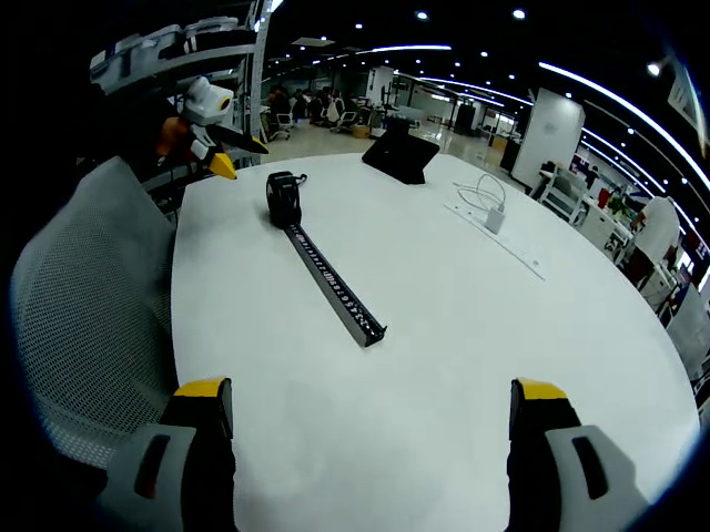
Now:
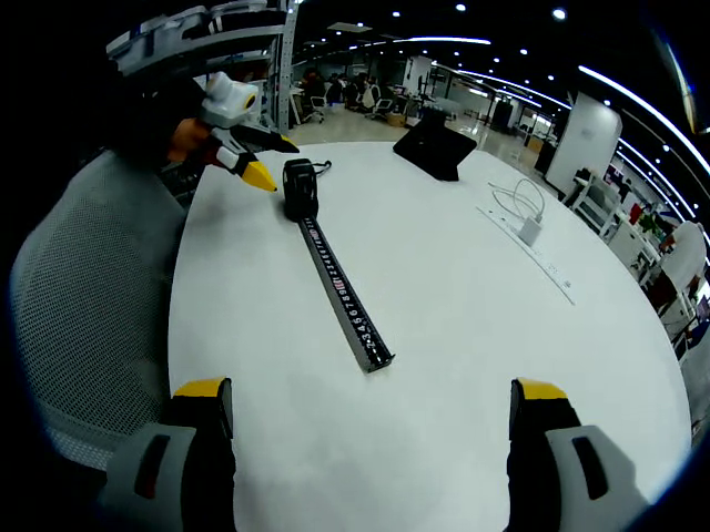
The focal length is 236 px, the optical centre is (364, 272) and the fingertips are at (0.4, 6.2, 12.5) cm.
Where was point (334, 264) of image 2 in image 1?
[322, 262]
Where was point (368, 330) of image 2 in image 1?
[360, 311]
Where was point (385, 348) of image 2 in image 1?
[378, 325]
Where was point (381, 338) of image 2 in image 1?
[372, 316]
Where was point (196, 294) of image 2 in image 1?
[196, 296]
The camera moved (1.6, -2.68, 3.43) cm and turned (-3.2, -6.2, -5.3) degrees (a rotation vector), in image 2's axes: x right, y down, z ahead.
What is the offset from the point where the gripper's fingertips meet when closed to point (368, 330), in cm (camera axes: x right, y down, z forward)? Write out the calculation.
In image 1: (360, 311)
Lens distortion: small
Corrected for the turn = (360, 311) rotated by (3.2, 6.2, 5.3) degrees = (383, 298)
Shift in y = 298 − 330 = -32 px
Pixels from centre = 298 − 272 = 26 px
Depth = (focal length × move down − pixels from centre × move ahead) / shift = (236 × (-2.68) − 26 × 3.43) / (-32) = (-632.48 − 89.18) / (-32) = -721.66 / (-32) = 22.6 cm
Right of the camera ≈ 0.5 cm
Down from the camera ≈ 5.7 cm
From the fingertips = (right, down, depth) − fingertips = (0.5, 5.7, 22.6) − (0.4, 6.2, 12.5) = (0.1, -0.5, 10.1) cm
Would closing now pinch that exact spot? no
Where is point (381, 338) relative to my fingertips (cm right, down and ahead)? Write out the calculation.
In image 1: (372, 316)
Lens distortion: small
Corrected for the turn = (372, 316) rotated by (3.2, 6.2, 5.3) degrees = (394, 305)
Shift in y = 305 − 338 = -33 px
Pixels from centre = 305 − 272 = 33 px
Depth = (focal length × move down − pixels from centre × move ahead) / shift = (236 × (-2.68) − 33 × 3.43) / (-33) = (-632.48 − 113.19) / (-33) = -745.67 / (-33) = 22.6 cm
Right of the camera ≈ 1.7 cm
Down from the camera ≈ 6.6 cm
From the fingertips = (right, down, depth) − fingertips = (1.7, 6.6, 22.6) − (0.4, 6.2, 12.5) = (1.3, 0.4, 10.1) cm
Would closing now pinch that exact spot? no
